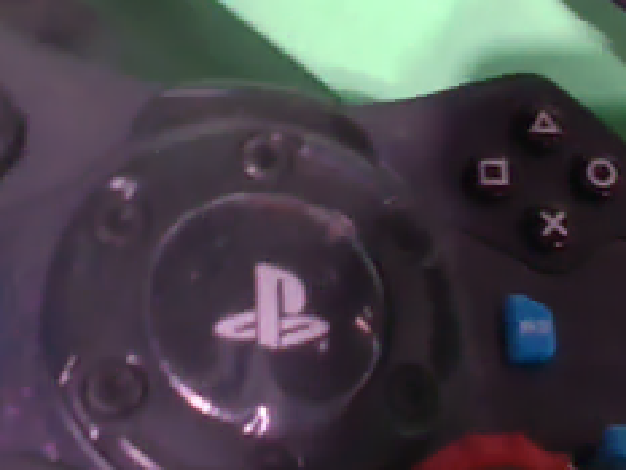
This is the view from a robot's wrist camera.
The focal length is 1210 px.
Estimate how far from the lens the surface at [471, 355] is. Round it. approx. 0.21 metres
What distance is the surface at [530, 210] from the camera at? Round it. approx. 0.22 metres
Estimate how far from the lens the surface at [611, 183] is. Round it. approx. 0.22 metres
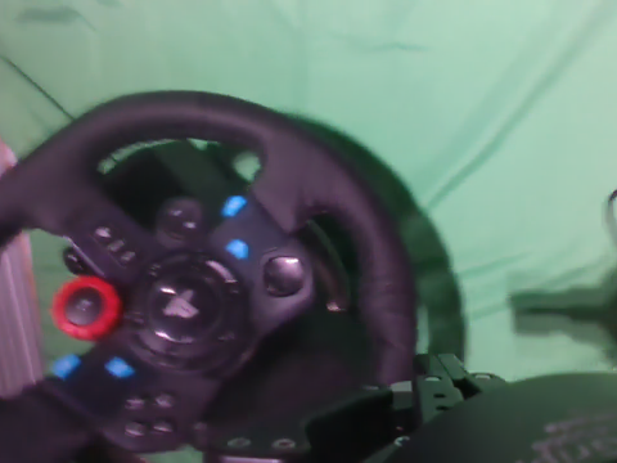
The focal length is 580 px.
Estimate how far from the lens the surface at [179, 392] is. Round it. approx. 0.33 metres
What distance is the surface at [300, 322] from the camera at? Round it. approx. 0.40 metres
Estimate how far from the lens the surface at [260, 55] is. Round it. approx. 0.47 metres
